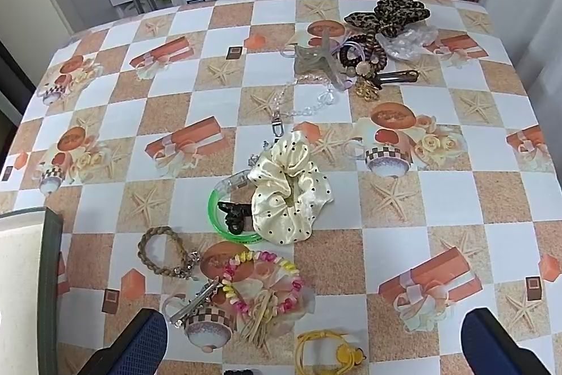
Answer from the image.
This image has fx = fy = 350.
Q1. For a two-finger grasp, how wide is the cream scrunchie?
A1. 6.9 cm

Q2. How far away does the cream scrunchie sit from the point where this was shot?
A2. 32.5 cm

